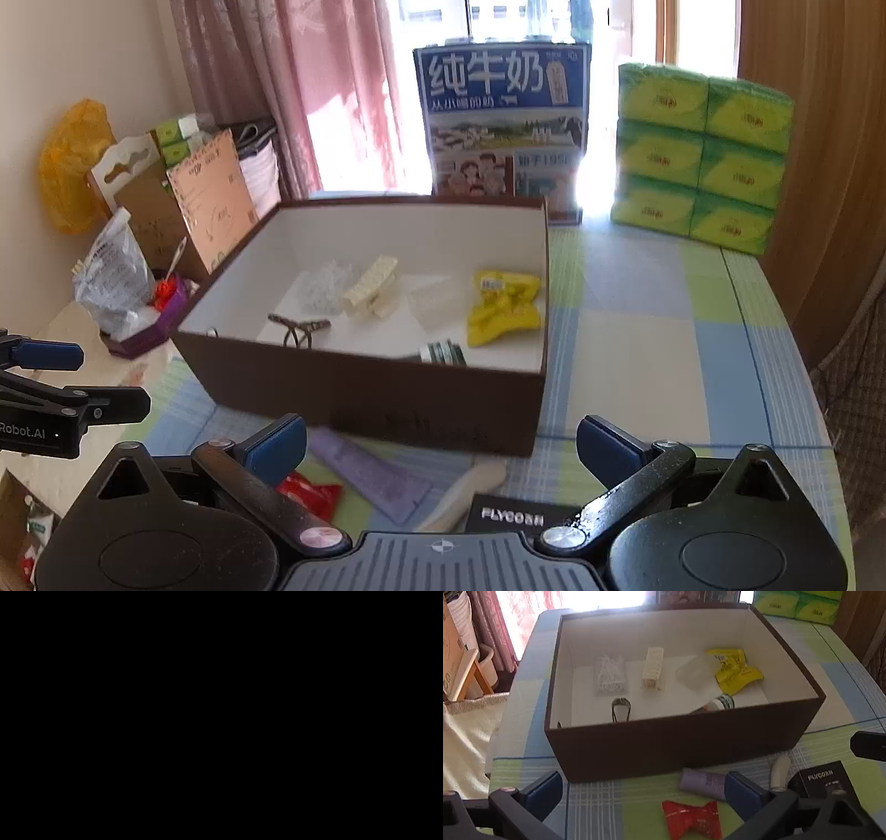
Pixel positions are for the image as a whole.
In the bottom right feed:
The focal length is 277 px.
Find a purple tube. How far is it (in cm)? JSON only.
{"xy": [703, 782], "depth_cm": 33.3}
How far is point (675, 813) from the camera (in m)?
0.305
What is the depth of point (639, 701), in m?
0.458
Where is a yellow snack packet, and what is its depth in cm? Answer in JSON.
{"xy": [735, 668], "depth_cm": 48.1}
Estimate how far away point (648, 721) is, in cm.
27.7
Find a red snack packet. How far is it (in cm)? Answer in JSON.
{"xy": [691, 820], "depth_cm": 29.7}
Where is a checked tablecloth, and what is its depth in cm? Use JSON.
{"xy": [598, 804], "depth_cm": 33.8}
